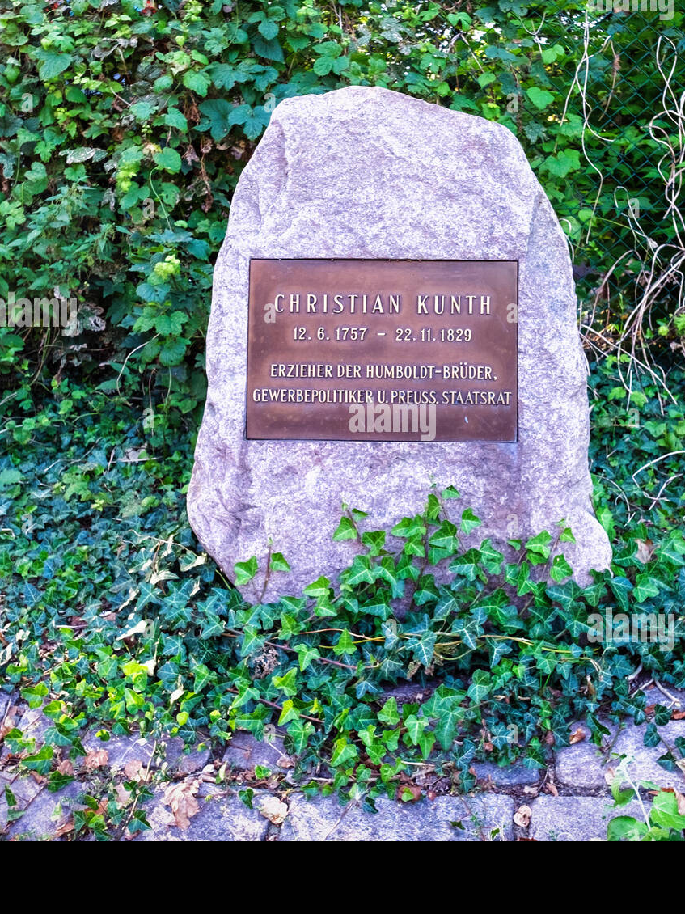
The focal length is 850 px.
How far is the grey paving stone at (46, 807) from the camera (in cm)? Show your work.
Opposite edges: (7, 838), (82, 783)
True size ≈ 27.2 cm
Size in pixels = √((82 - 7)² + (838 - 783)²) = 93 px
Depth = focal length × true size / size in pixels = 850 × 27.2 / 93 = 248.6 cm
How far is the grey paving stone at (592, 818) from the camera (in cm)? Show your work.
Opposite edges: (531, 816), (641, 816)
True size ≈ 31.3 cm
Size in pixels = 641 - 531 = 110 px
Depth = focal length × true size / size in pixels = 850 × 31.3 / 110 = 241.9 cm
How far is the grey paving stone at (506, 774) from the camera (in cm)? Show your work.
Opposite edges: (472, 772), (541, 776)
True size ≈ 21.2 cm
Size in pixels = √((541 - 472)² + (776 - 772)²) = 69 px
Depth = focal length × true size / size in pixels = 850 × 21.2 / 69 = 261.2 cm
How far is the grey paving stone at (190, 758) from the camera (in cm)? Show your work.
Opposite edges: (166, 755), (211, 755)
True size ≈ 14.4 cm
Size in pixels = 211 - 166 = 45 px
Depth = focal length × true size / size in pixels = 850 × 14.4 / 45 = 272.0 cm
